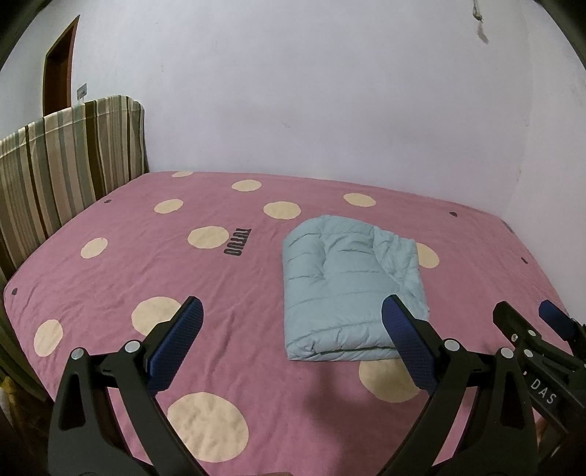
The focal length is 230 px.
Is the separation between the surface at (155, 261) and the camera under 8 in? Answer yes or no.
No

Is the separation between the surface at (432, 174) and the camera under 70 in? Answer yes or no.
Yes

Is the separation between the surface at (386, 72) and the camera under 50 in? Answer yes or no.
Yes

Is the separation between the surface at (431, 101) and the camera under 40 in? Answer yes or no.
Yes

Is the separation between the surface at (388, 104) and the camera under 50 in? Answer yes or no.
Yes

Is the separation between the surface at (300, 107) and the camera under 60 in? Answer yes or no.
Yes

